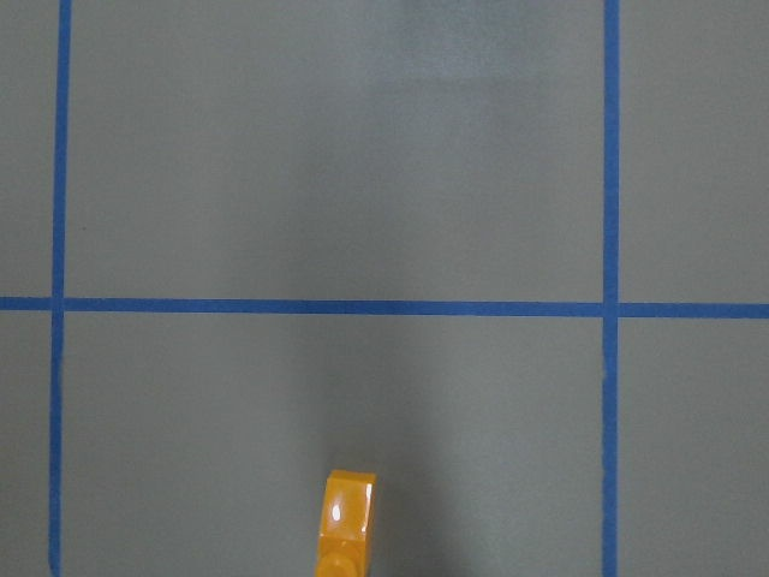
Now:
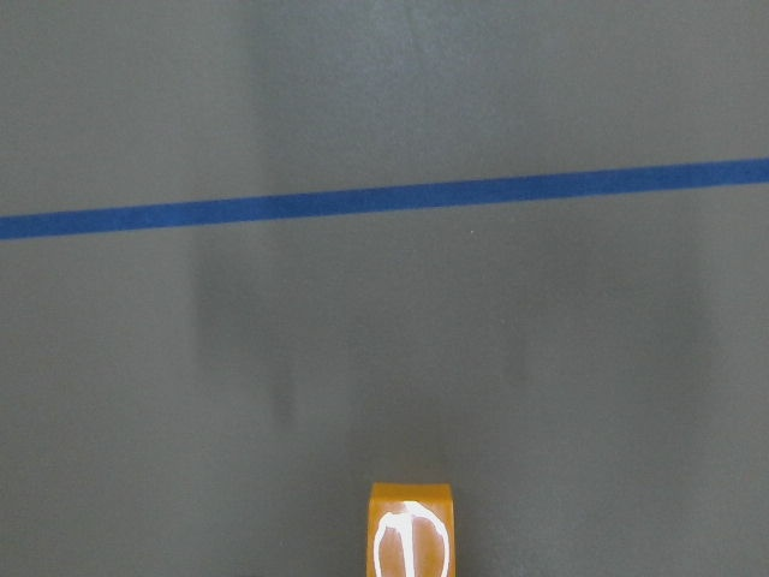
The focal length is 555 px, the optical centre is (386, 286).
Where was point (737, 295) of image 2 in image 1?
[553, 381]
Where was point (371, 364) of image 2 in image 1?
[338, 403]
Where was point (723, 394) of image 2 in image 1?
[540, 439]
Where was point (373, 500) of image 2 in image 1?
[330, 480]
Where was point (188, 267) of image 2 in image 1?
[237, 337]
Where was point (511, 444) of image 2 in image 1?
[415, 456]
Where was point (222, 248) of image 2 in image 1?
[258, 328]
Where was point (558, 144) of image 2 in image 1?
[455, 284]
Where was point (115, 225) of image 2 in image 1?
[198, 309]
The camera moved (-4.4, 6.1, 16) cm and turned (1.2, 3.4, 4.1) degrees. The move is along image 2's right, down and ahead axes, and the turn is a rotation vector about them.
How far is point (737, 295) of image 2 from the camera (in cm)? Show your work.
Match in image 1: (553, 381)
Lens distortion: small
Without the rotation = (553, 381) rotated by (-1.2, -3.4, -4.1) degrees = (525, 380)
Disparity in x = 525 - 737 = -212 px
Pixels from centre = 525 - 386 = 139 px
Depth = (focal length · move right - pixels from centre · move ahead) / disparity = (555 · (-4.4) - 139 · 16) / (-212) = (-2442 - 2224) / (-212) = -4666 / (-212) = 22.0 cm
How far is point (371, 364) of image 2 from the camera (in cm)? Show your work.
Match in image 1: (338, 403)
Lens distortion: small
Without the rotation = (338, 403) rotated by (-1.2, -3.4, -4.1) degrees = (313, 420)
Disparity in x = 313 - 371 = -58 px
Pixels from centre = 313 - 386 = -73 px
Depth = (focal length · move right - pixels from centre · move ahead) / disparity = (555 · (-4.4) - (-73) · 16) / (-58) = (-2442 - (-1168)) / (-58) = -1274 / (-58) = 22.0 cm
